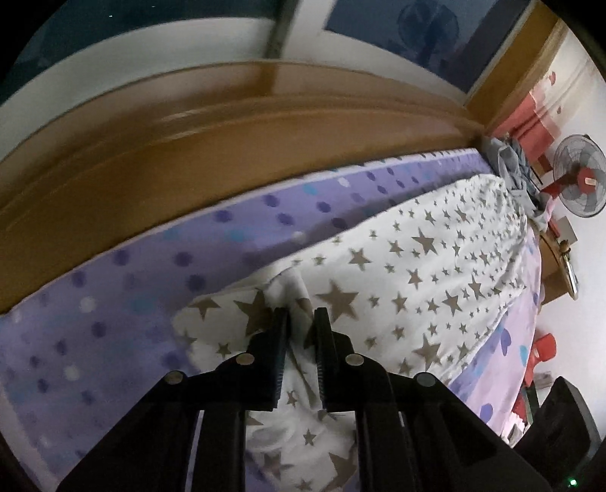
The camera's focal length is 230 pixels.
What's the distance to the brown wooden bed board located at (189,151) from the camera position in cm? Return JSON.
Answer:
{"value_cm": 12.5}
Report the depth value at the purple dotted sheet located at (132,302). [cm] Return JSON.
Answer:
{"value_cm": 12.4}
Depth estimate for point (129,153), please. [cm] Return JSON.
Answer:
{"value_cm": 9.7}
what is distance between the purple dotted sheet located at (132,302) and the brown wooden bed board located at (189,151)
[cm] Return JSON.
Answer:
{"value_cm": 10.7}
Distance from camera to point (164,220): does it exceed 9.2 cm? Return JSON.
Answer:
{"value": true}
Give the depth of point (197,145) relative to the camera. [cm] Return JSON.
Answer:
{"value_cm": 12.6}
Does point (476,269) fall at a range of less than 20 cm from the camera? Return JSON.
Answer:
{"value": false}
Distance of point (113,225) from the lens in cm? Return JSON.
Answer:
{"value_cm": 12.2}
